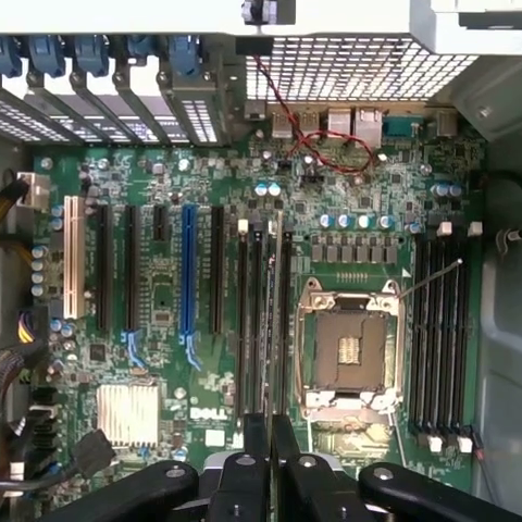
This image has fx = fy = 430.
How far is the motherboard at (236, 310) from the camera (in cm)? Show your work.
Physical span ≈ 31.0 cm
Endpoints: (49, 317), (479, 301)
Span in pixels = √((479 - 49)² + (317 - 301)²) = 430 px
Depth = focal length · physical span / span in pixels = 430 · 31.0 / 430 = 31.0 cm
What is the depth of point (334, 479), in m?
0.093
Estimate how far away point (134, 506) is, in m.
0.081
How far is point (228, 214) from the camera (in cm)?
30.7
